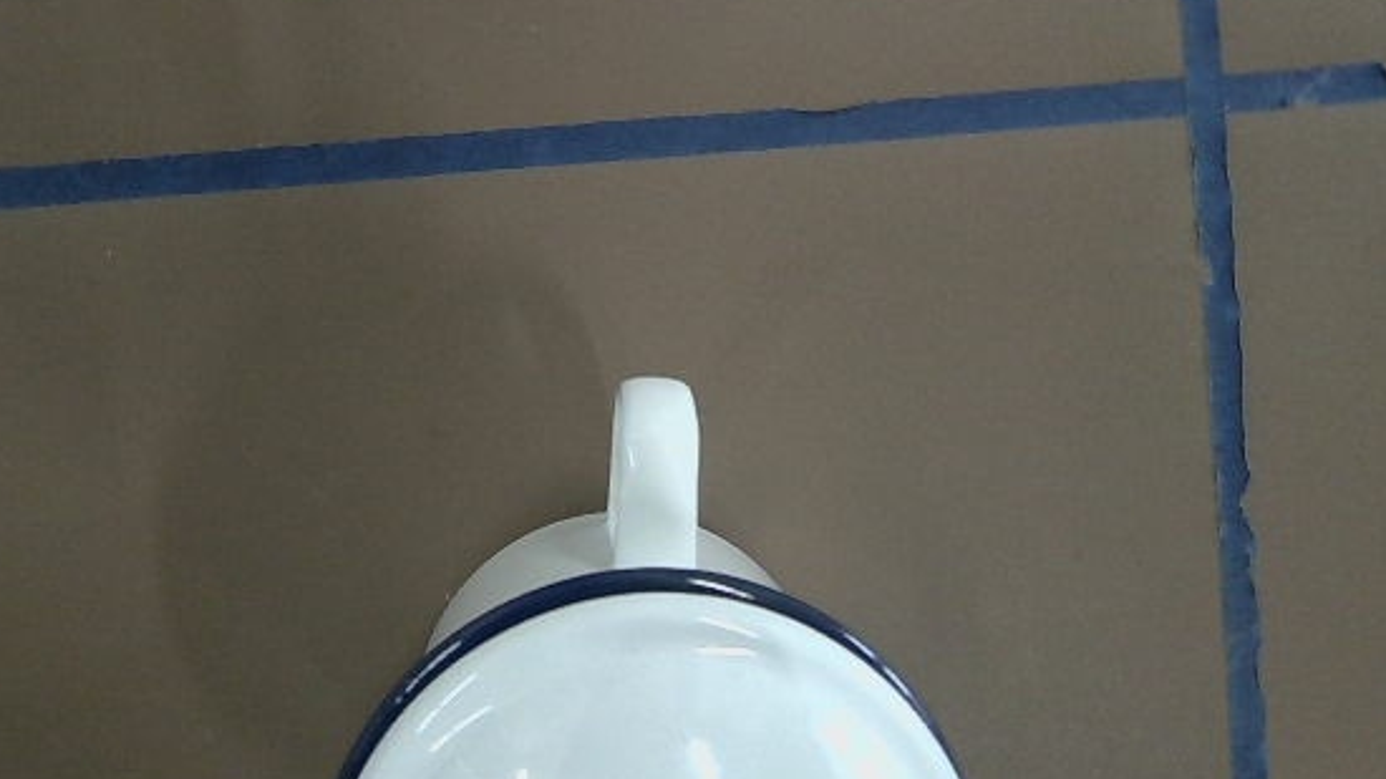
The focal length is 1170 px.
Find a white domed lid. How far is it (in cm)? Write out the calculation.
Position in the image: (641, 747)
Edge pixels: (356, 750), (943, 750)
Apparent span = 943 − 356 = 587 px
Actual span ≈ 9.1 cm
Depth = focal length × actual span / apparent span = 1170 × 9.1 / 587 = 18.1 cm
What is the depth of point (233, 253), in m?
0.28
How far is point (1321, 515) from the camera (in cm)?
29.1
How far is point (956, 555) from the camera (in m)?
0.29
